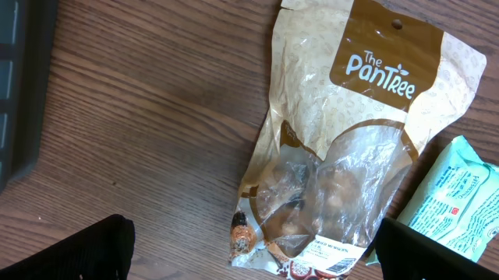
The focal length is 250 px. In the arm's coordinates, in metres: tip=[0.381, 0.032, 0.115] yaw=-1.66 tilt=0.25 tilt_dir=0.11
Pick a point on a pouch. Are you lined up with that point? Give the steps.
Pouch: at (342, 140)
Where the gripper would land: (256, 153)
Error right in the picture ≈ 0.059 m
Error up in the picture ≈ 0.018 m
Picture right, in the arm's axes = (cos(yaw), sin(yaw)) = (cos(-1.66), sin(-1.66)) = (-0.089, -0.996)
Picture up, in the arm's axes = (-sin(yaw), cos(yaw)) = (0.996, -0.089)
Move = error right * picture right + error up * picture up = 0.059 * (-0.089, -0.996) + 0.018 * (0.996, -0.089) = (0.013, -0.060) m
New position = tip + move = (0.381, 0.032) + (0.013, -0.060) = (0.394, -0.028) m
Distance to move = sqrt(0.013^2 + (-0.060)^2) = 0.061 m
Lined up (within 0.02 m)? 0.061 >= 0.02, so no
